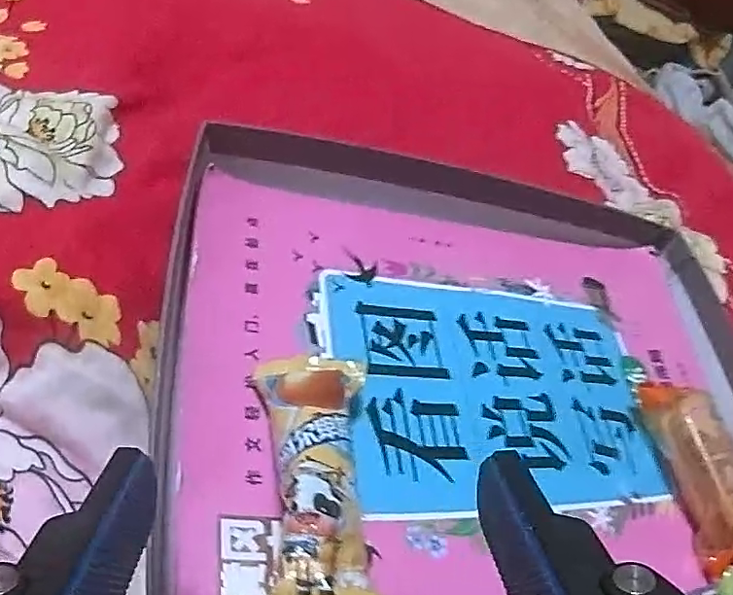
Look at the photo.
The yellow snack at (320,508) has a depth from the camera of 157 millimetres.
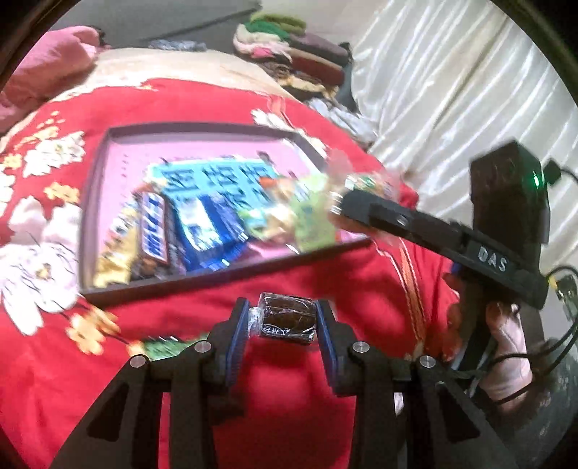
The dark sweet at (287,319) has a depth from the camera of 113 millimetres.
